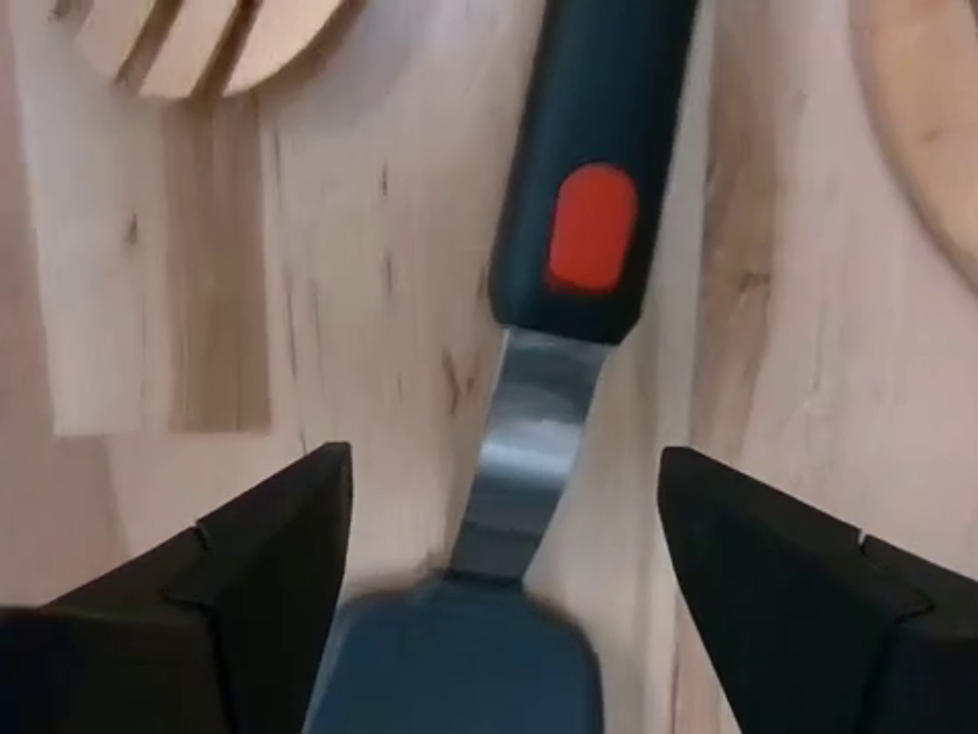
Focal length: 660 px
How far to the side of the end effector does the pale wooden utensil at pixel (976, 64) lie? 9.0 cm to the right
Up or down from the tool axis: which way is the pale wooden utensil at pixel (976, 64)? up
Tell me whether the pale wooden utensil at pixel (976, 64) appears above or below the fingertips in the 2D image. above
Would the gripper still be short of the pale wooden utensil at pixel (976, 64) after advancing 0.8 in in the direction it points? yep
